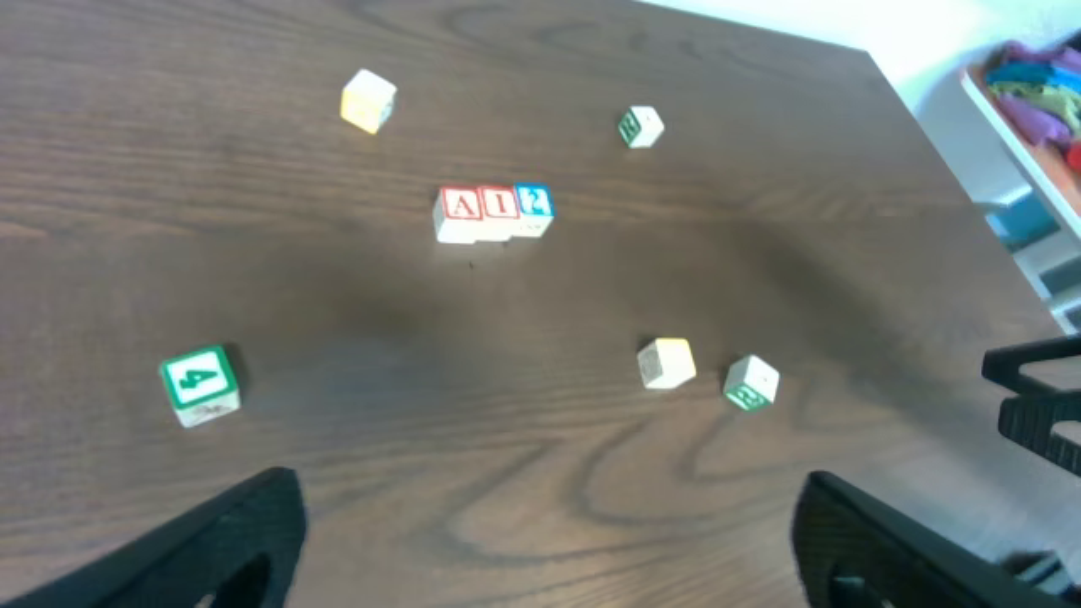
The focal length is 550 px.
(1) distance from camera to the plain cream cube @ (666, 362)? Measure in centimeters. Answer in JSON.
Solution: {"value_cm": 41.1}
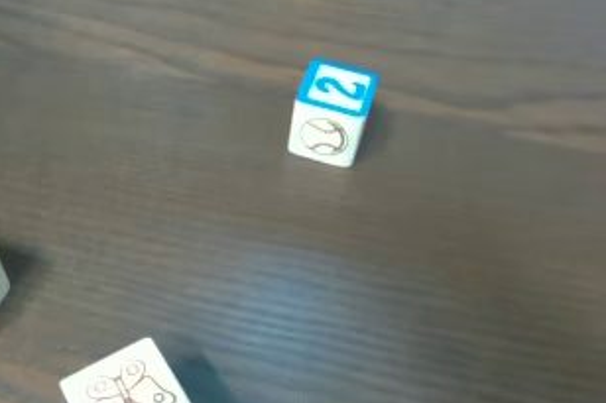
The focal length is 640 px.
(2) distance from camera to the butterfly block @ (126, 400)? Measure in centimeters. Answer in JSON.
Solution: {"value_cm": 18.3}
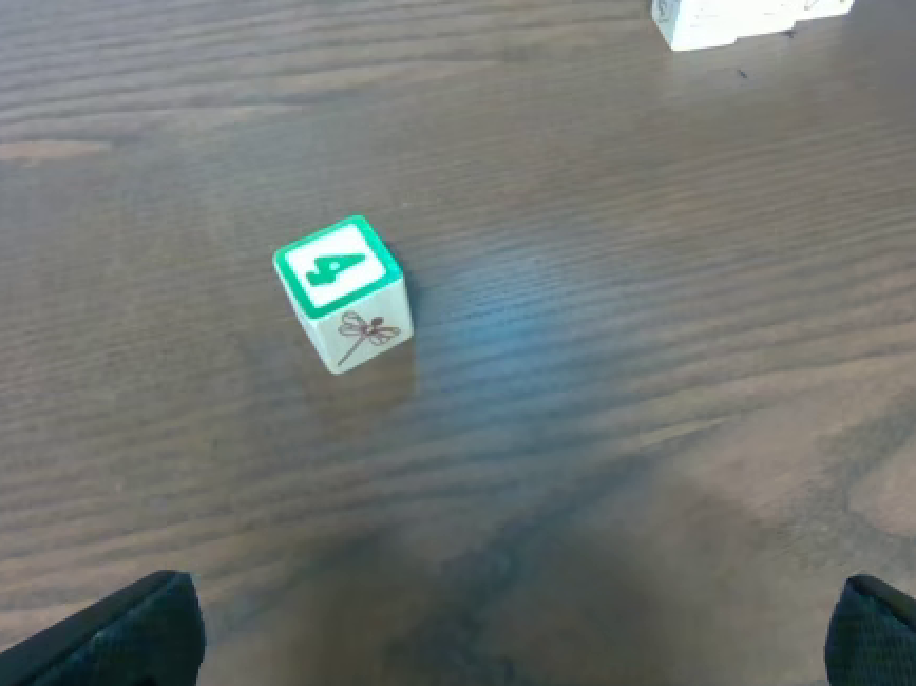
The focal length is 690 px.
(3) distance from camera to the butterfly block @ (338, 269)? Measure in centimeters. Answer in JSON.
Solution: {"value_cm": 19.7}
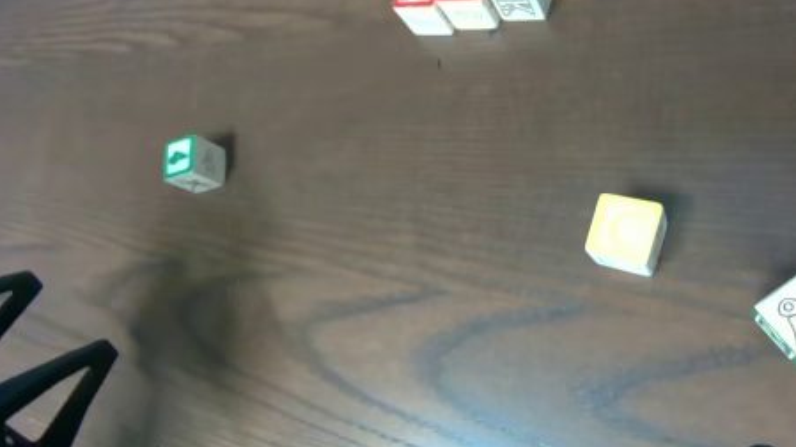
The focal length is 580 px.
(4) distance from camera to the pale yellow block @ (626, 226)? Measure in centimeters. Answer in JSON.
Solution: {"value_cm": 26.2}
